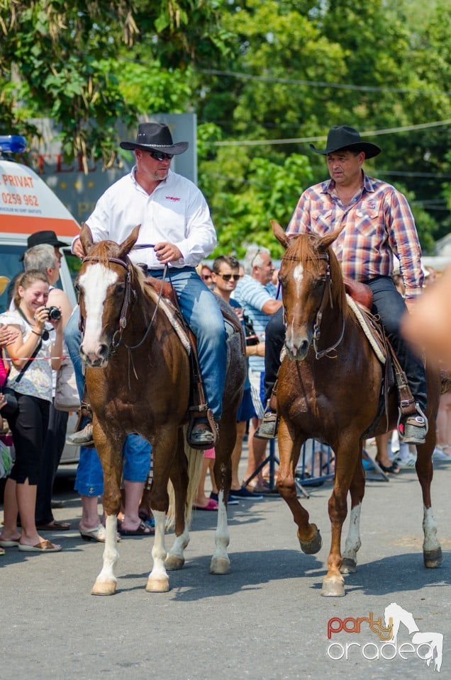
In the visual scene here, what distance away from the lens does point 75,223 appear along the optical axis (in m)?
20.7

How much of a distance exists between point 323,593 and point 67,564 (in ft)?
9.12

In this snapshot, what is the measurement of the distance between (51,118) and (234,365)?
15.8m

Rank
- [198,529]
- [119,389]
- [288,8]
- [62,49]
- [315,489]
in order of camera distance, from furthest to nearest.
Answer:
[288,8] > [62,49] > [315,489] > [198,529] > [119,389]

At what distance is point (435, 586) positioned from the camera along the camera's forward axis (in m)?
12.3

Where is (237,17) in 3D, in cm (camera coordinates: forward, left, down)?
(6843, -44, -1202)

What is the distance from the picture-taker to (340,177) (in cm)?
1334

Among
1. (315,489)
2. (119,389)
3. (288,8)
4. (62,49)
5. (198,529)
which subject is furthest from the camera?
(288,8)

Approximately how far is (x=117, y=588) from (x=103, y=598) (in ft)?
1.86

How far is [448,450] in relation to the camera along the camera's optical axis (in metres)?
26.8

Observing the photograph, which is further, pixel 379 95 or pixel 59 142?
pixel 379 95

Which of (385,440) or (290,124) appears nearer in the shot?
(385,440)

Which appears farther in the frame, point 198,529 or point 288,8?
point 288,8

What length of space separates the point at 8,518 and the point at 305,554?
285cm

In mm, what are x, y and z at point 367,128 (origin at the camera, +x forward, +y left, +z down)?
(76473, -5910, -8799)

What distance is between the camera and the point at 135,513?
53.3 ft

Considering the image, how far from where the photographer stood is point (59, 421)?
54.5ft

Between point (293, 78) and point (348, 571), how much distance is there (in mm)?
57581

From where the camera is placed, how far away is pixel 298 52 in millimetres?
68917

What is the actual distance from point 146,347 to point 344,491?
63.8 inches

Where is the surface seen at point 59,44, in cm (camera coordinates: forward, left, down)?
(2638, 238, -424)

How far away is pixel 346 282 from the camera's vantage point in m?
13.1

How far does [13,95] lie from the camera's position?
95.7ft
